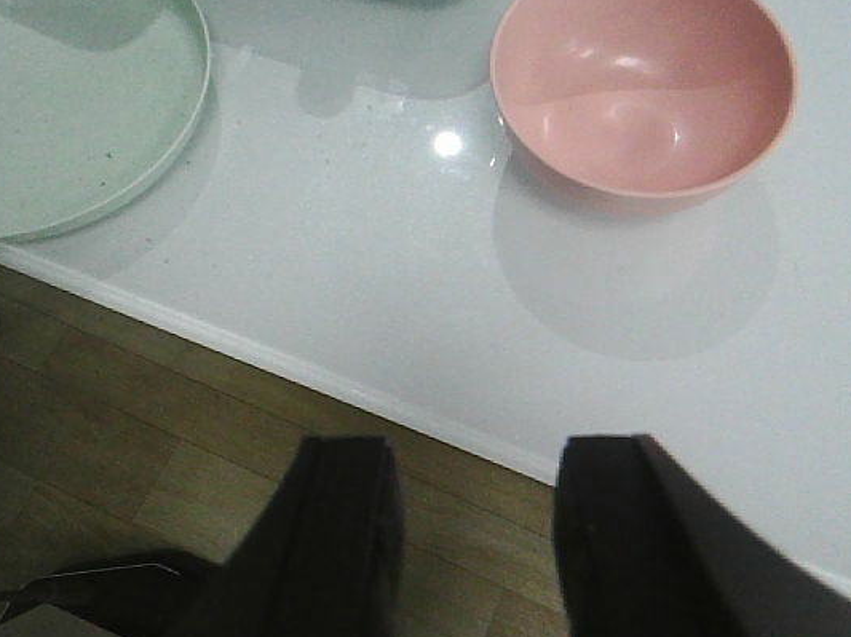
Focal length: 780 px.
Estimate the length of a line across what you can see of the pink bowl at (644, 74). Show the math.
Actual size ≈ 13.5 cm
Edges: (492, 44), (790, 107)
Size in pixels = √((790 - 492)² + (107 - 44)²) = 305 px
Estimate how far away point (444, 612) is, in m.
1.049
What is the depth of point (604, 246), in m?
0.377
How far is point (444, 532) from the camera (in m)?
1.089
